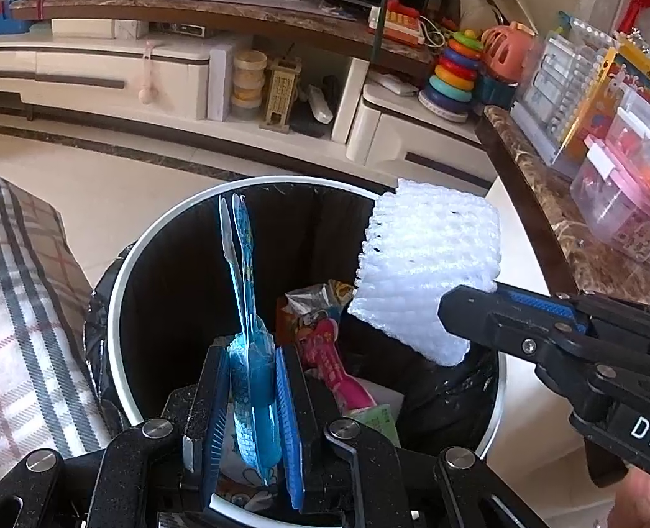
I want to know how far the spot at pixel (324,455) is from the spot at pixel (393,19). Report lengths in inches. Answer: Roughly 39.4 inches
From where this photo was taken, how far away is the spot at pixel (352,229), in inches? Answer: Roughly 10.2 inches
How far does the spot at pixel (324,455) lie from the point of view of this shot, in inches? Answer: Roughly 3.0 inches
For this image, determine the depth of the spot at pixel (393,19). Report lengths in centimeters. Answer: Roughly 81.5 centimeters
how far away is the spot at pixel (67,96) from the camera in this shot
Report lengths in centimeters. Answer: Roughly 89.3 centimeters
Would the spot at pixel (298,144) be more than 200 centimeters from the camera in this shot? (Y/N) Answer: N
